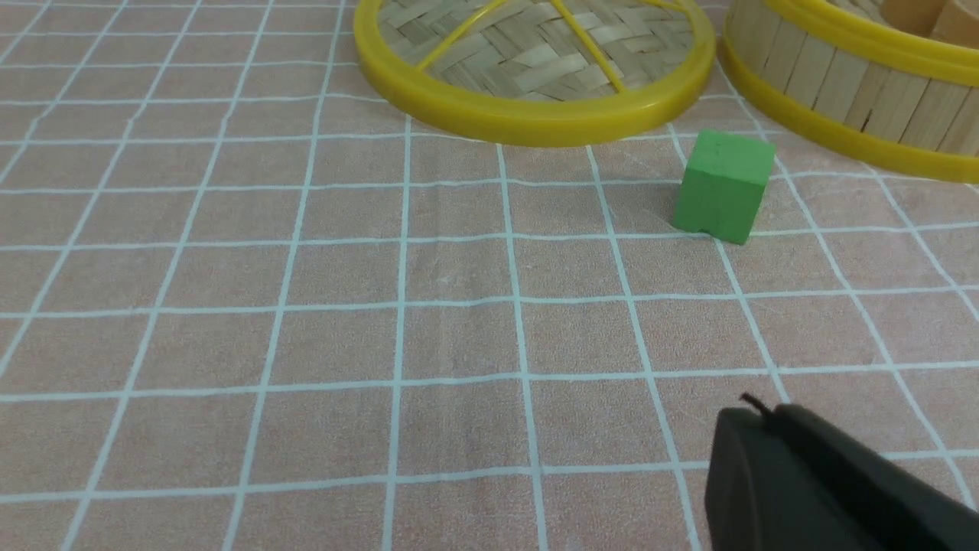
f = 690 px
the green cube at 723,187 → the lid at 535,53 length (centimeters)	14
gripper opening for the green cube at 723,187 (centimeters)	3
